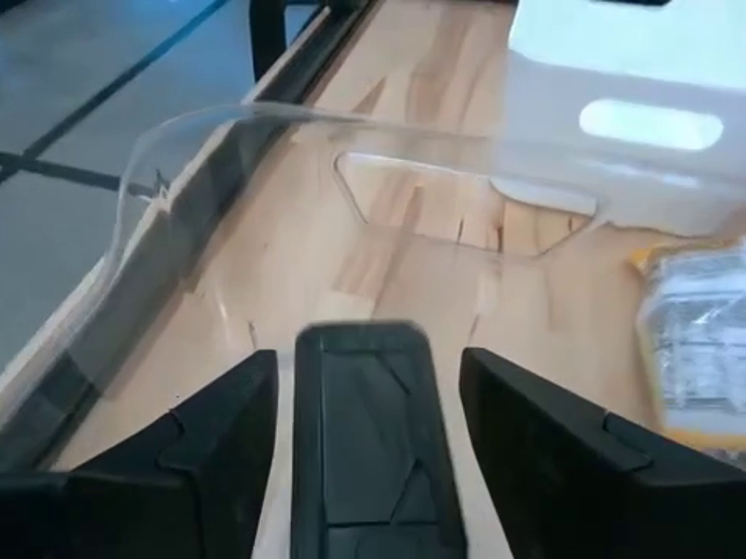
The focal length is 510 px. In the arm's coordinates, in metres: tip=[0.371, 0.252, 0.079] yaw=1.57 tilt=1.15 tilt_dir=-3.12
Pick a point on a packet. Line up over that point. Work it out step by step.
Packet: pixel (742, 336)
Where the gripper would land: (377, 372)
Error right in the image ≈ 0.127 m
Error up in the image ≈ 0.044 m
Image right, in the arm's axes = (cos(yaw), sin(yaw)) = (cos(1.57), sin(1.57)) = (0.001, 1.000)
Image up, in the arm's axes = (-sin(yaw), cos(yaw)) = (-1.000, 0.001)
Move = error right × image right + error up × image up = 0.127 × (0.001, 1.000) + 0.044 × (-1.000, 0.001) = (-0.044, 0.127) m
New position = tip + move = (0.371, 0.252) + (-0.044, 0.127) = (0.327, 0.379) m
Distance to move = √((-0.044)² + 0.127²) = 0.134 m
Lined up before the move (within 0.02 m)? 0.134 ≥ 0.02, so no
